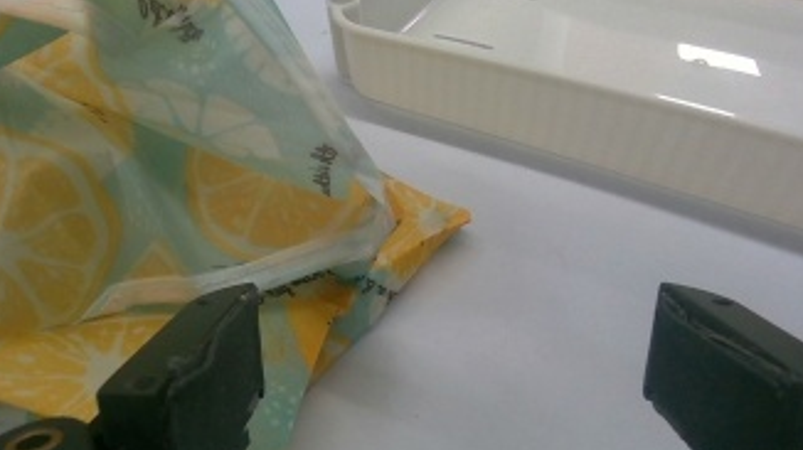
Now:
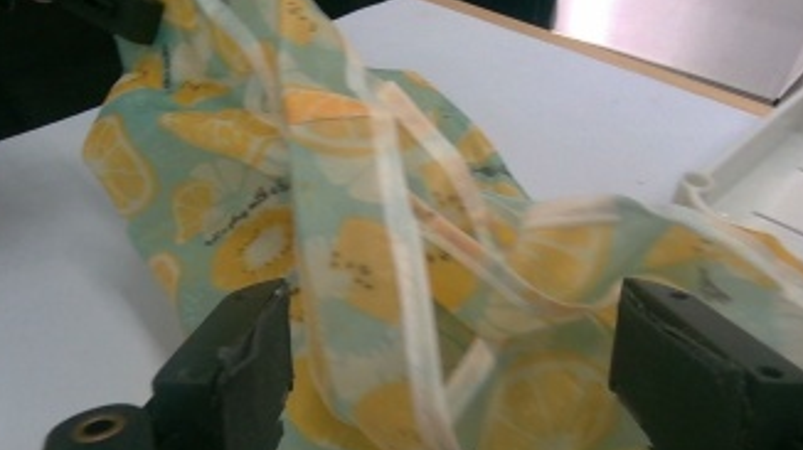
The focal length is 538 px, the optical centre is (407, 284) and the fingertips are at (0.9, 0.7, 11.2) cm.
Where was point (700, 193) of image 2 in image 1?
[344, 9]
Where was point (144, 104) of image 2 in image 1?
out of view
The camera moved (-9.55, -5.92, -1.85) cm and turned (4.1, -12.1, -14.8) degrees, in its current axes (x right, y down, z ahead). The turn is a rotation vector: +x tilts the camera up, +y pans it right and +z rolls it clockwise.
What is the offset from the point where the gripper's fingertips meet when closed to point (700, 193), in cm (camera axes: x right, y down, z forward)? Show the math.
Same point in image 1: (344, 9)
Lens distortion: small
Corrected for the turn = (344, 9) rotated by (-4.1, 12.1, 14.8) degrees = (523, 61)
Shift in x = 523 - 700 = -177 px
Pixels from centre = 523 - 407 = 116 px
Depth = (focal length * move right - pixels from centre * move ahead) / shift = (538 * (-9.55) - 116 * (-1.85)) / (-177) = (-5137.9 - (-214.6)) / (-177) = -4923.3 / (-177) = 27.8 cm
Right of the camera: about 15.3 cm
Down from the camera: about -4.8 cm
Offset = (right, down, depth) - fingertips = (15.3, -4.8, 27.8) - (0.9, 0.7, 11.2) = (14.4, -5.5, 16.6) cm
Would closing now pinch that exact spot? no
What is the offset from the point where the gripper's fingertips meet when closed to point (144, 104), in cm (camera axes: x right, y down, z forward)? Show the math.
Same point in image 1: out of view, so can't triangulate
Depth: about 23.0 cm
Right of the camera: about -11.4 cm
Down from the camera: about -7.8 cm
Offset = (right, down, depth) - fingertips = (-11.4, -7.8, 23.0) - (0.9, 0.7, 11.2) = (-12.3, -8.5, 11.8) cm
Would closing now pinch that exact spot? no
